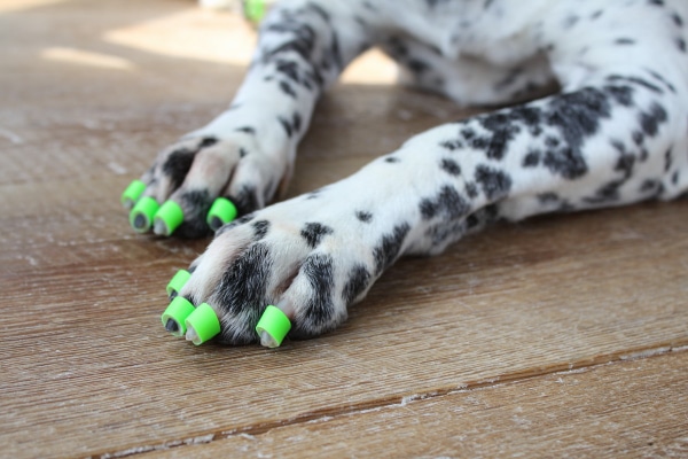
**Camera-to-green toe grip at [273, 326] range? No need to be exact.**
Approximately 358 millimetres

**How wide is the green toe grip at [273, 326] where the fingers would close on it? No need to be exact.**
Approximately 11 millimetres

